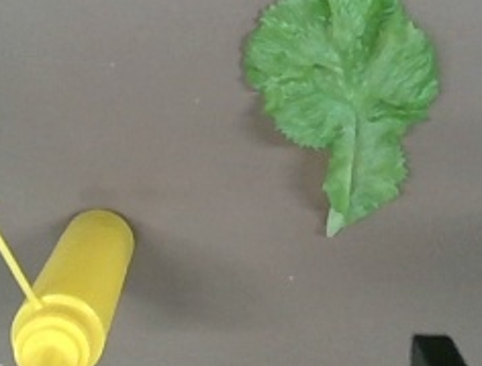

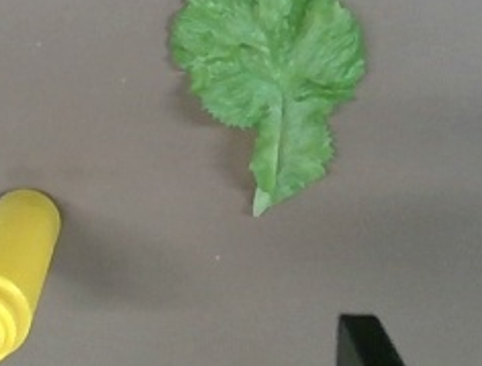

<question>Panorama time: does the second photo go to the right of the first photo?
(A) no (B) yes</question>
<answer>(B)</answer>
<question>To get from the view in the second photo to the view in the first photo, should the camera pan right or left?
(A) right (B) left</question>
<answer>(B)</answer>
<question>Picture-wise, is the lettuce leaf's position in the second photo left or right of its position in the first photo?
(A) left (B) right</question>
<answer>(A)</answer>
